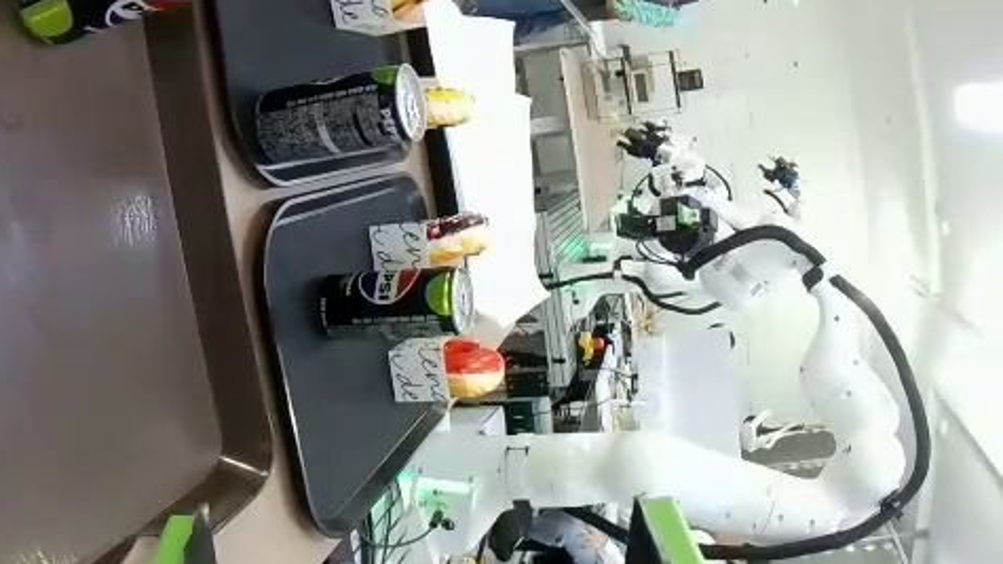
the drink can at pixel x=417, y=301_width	1.8 in.
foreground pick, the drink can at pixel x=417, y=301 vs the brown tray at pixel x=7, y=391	The brown tray.
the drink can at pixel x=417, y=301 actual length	4.7 in.
